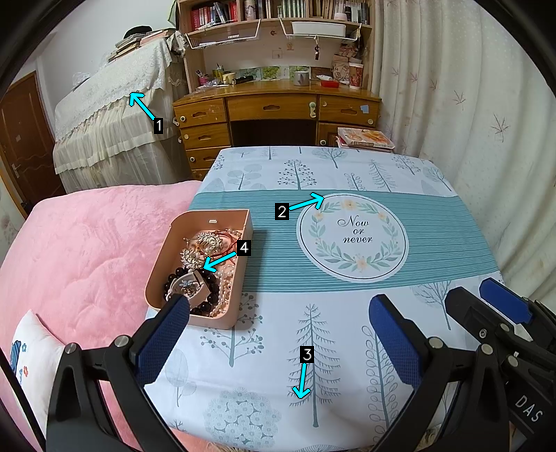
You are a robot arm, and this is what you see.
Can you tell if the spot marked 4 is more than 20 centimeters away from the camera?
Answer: yes
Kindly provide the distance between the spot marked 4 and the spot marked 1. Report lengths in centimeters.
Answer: 139.3 centimeters
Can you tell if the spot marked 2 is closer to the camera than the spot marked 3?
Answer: no
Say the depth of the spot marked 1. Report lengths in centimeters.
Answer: 90.5 centimeters
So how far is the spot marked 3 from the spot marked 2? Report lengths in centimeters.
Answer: 35.2 centimeters
